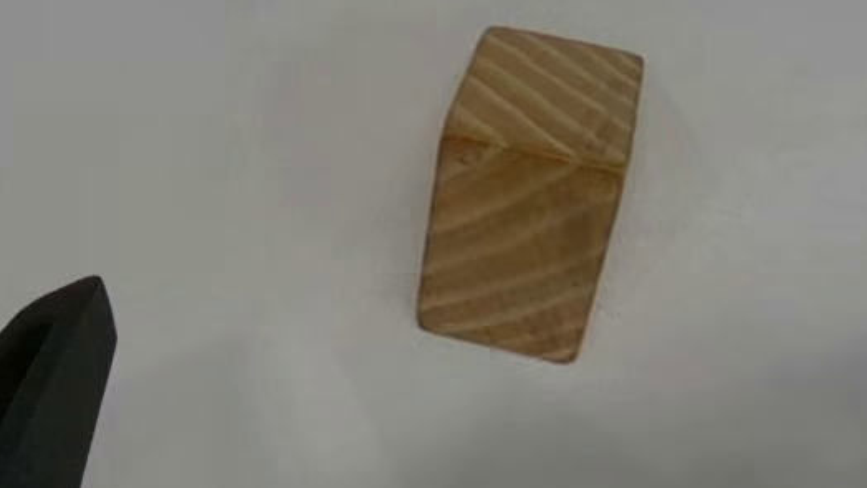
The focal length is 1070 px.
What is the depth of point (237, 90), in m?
0.162
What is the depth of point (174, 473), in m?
0.160
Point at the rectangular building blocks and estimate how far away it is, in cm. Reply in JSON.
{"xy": [531, 192], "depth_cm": 14.0}
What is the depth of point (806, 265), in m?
0.157
